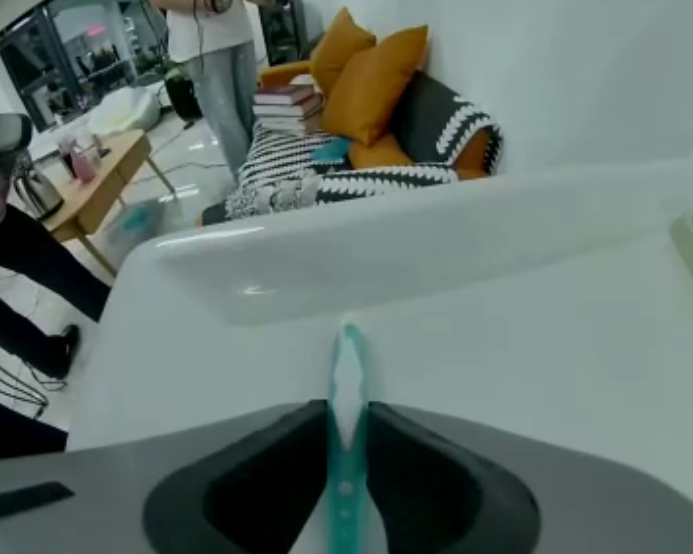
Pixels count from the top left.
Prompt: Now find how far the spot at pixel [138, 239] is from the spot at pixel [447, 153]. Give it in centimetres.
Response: 169.6

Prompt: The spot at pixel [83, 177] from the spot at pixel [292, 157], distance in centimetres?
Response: 103.8

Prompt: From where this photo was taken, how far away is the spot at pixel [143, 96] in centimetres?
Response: 274.1

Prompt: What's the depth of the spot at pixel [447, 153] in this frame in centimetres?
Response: 62.0

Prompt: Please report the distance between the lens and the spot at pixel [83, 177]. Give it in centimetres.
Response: 107.5

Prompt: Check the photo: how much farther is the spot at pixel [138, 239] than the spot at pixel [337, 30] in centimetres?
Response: 36.3

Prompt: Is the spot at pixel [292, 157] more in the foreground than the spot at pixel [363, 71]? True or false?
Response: false

